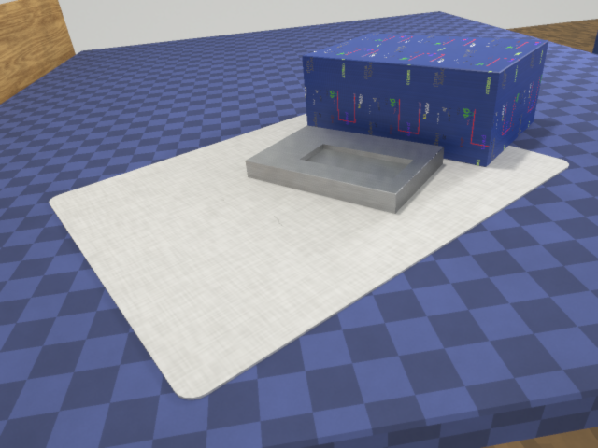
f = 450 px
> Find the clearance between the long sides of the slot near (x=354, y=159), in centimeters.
4.0 centimetres
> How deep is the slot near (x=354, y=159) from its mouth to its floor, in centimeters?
0.5 centimetres
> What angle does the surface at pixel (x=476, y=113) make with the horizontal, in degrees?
90°
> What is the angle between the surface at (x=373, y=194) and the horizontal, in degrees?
89°
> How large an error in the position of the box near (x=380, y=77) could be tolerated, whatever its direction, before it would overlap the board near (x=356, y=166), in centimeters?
1.1 centimetres
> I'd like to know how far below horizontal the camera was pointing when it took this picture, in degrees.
31°
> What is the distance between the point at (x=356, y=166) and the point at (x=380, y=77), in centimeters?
9.8 centimetres
